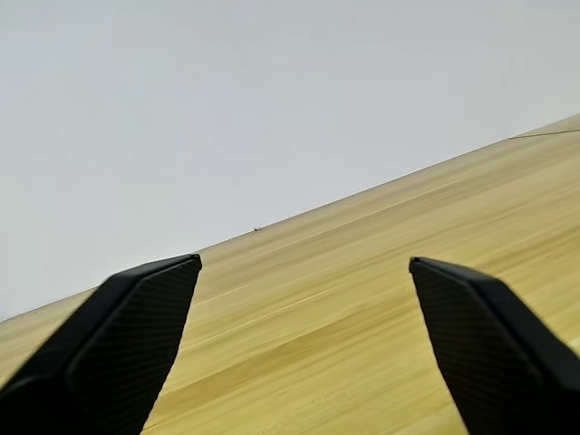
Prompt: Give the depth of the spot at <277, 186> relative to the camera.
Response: 687 millimeters

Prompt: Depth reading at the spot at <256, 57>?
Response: 598 millimeters

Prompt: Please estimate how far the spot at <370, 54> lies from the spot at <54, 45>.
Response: 654 millimeters

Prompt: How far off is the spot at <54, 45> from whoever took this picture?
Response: 523 millimeters

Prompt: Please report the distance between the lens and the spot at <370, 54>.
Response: 636 millimeters

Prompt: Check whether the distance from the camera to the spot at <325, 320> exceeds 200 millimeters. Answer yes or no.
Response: yes

